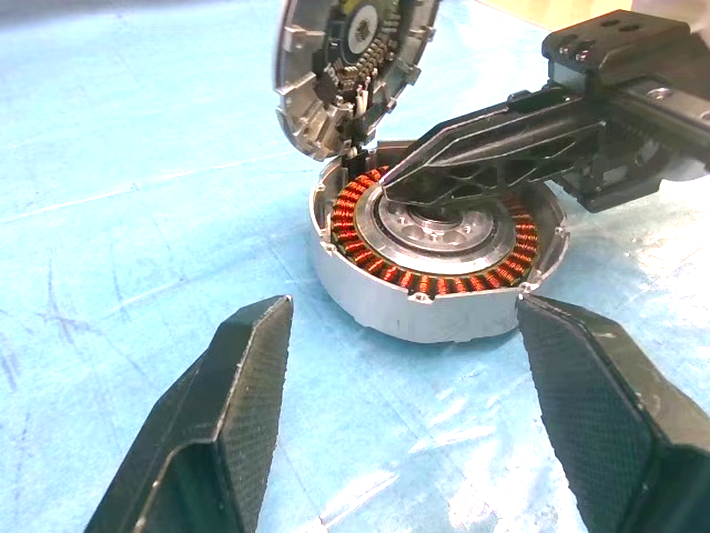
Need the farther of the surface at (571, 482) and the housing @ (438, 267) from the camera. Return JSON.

{"answer": "housing @ (438, 267)"}

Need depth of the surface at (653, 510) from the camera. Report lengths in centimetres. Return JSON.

{"answer_cm": 6.0}

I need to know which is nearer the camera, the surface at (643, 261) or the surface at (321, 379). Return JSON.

{"answer": "surface at (321, 379)"}

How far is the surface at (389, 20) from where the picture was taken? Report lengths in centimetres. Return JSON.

{"answer_cm": 14.5}

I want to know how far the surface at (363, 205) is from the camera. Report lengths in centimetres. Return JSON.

{"answer_cm": 15.4}

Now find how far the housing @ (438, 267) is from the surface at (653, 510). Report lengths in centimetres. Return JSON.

{"answer_cm": 8.5}

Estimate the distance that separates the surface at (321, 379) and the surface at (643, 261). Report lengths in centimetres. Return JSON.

{"answer_cm": 14.3}

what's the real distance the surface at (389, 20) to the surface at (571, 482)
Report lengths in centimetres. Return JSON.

{"answer_cm": 14.2}

